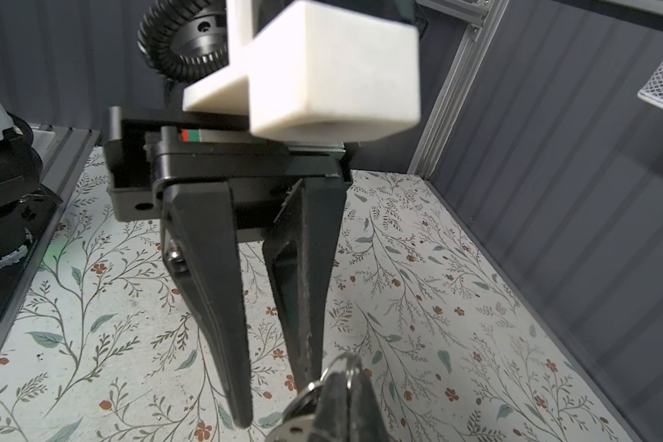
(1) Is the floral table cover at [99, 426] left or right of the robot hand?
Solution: Left
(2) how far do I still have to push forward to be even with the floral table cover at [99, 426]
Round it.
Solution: 0.13 m
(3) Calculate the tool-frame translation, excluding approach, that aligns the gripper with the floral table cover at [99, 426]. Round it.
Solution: 0.22 m left and 0.22 m down
